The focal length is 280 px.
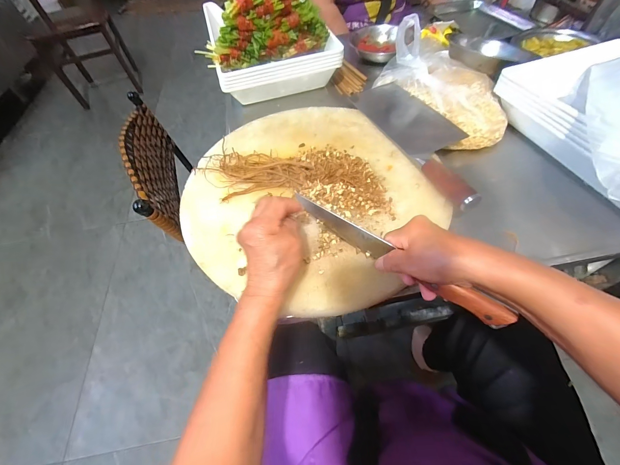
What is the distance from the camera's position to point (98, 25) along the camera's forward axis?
1395mm

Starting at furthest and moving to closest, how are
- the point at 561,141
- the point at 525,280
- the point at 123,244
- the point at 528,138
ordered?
the point at 123,244 > the point at 528,138 > the point at 561,141 > the point at 525,280

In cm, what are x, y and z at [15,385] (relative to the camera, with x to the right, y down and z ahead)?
(-89.4, 46.4, 85.7)

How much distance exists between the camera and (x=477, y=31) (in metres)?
0.791

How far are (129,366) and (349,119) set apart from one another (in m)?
0.933

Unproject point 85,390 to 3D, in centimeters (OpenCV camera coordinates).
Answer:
(-66.3, 46.5, 83.3)

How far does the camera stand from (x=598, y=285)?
56.4cm

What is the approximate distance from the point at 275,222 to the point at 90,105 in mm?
2130

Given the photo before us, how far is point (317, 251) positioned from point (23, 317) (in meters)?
1.215

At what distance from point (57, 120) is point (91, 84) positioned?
410mm

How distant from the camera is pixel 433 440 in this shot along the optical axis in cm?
36.9

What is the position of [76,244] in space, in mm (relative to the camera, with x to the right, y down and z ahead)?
(-959, 49, 1160)

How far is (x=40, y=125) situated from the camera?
1644mm

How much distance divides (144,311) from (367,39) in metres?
1.080

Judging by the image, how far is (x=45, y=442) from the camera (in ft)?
2.499

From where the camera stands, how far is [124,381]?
0.830 metres

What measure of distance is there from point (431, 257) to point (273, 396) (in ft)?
0.964

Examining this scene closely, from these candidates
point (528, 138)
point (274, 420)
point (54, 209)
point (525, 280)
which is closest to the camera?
point (525, 280)

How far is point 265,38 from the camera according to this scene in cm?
54.1

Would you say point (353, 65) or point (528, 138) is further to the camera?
point (353, 65)

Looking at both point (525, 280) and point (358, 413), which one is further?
point (358, 413)

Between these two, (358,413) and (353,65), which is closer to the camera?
(358,413)

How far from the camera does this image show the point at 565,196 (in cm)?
43.0
